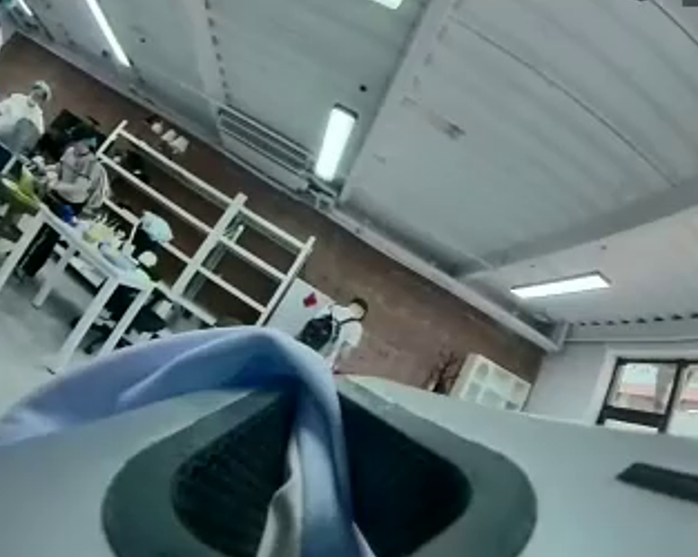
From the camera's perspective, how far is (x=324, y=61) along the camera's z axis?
95.32 inches

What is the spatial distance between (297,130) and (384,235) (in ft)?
6.04

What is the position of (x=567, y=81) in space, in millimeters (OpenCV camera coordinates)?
(1326, -1097, 1607)

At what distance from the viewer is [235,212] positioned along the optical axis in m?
3.87

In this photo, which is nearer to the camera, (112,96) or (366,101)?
(366,101)

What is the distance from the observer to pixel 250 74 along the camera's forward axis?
3.05 m

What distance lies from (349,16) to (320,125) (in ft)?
5.05

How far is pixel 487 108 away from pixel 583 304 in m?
3.16

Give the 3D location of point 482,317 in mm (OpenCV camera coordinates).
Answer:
(2018, 620, 5051)

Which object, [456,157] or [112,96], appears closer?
[456,157]

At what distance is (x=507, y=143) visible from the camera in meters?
2.33

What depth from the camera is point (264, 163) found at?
4337mm

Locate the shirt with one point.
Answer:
[161,375]

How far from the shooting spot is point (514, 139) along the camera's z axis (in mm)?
2258

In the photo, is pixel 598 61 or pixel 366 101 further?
pixel 366 101

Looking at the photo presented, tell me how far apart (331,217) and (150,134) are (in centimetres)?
282.2

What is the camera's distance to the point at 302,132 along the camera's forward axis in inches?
145.38

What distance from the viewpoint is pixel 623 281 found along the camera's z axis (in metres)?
3.12
